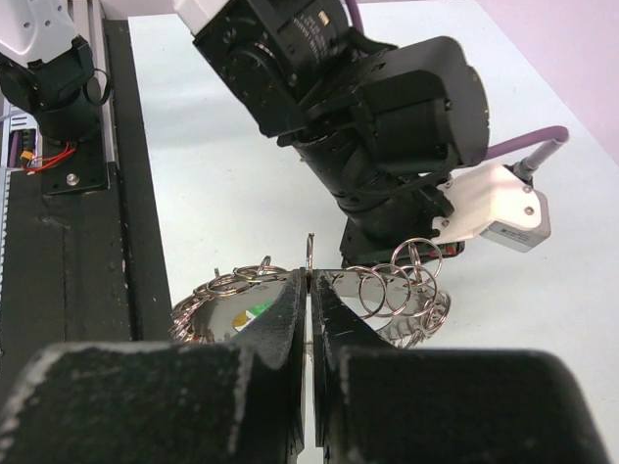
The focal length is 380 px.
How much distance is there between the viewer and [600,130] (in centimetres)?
61.0

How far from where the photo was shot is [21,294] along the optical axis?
1.302ft

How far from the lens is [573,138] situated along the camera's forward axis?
0.622 meters

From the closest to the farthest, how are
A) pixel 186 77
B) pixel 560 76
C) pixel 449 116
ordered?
1. pixel 449 116
2. pixel 186 77
3. pixel 560 76

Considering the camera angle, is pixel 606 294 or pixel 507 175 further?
pixel 606 294

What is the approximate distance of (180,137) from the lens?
534 millimetres

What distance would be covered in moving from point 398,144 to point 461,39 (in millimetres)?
649

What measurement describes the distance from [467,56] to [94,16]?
2.164 feet

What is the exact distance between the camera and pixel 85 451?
0.096 ft

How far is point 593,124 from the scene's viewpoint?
0.619m

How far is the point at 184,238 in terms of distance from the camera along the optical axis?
45.8 cm

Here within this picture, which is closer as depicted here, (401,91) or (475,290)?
(401,91)

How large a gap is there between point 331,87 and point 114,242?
1.087 feet

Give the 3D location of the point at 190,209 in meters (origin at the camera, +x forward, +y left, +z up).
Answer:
(0.478, 0.148, 0.027)

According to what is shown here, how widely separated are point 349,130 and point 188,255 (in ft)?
0.918

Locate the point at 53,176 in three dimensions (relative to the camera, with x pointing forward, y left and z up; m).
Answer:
(0.464, 0.312, 0.067)

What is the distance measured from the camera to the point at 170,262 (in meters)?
0.441

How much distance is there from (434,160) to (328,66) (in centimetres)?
8.8

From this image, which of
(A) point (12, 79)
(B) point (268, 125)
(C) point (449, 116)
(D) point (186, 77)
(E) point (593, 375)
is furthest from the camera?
(D) point (186, 77)

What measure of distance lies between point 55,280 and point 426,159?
40.1cm

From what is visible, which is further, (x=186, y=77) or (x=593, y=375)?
(x=186, y=77)

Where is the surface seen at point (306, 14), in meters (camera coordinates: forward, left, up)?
(0.214, 0.002, 0.123)

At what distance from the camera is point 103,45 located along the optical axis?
2.000ft
